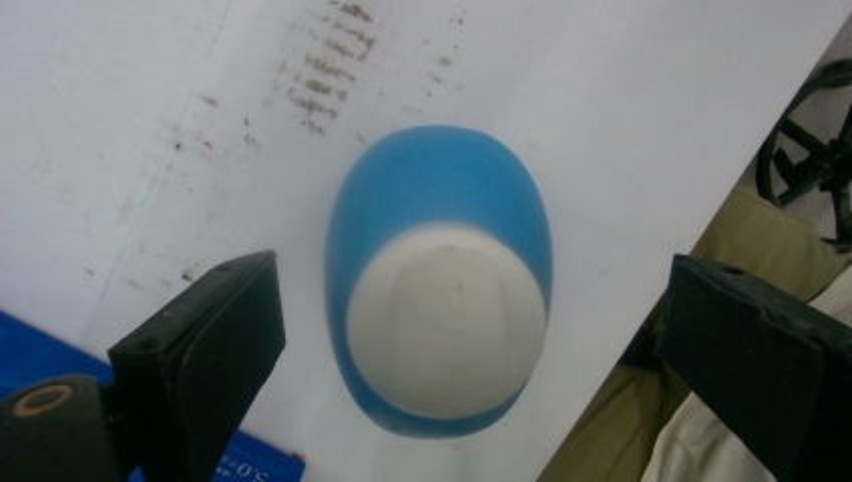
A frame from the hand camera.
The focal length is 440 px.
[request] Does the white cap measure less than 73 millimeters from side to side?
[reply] yes
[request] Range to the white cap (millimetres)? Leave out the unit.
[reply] 60
